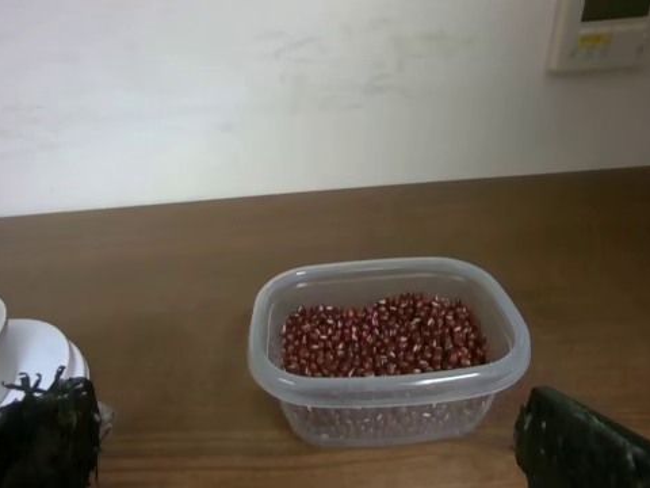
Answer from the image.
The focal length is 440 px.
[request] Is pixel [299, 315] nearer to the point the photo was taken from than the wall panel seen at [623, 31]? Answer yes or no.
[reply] Yes.
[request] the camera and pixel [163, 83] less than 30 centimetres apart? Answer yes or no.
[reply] No.
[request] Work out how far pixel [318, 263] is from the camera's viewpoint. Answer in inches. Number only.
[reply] 18
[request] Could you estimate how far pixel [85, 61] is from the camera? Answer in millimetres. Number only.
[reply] 525
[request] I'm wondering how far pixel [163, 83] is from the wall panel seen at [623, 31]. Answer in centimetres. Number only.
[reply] 57
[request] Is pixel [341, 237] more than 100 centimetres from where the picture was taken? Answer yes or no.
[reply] No.
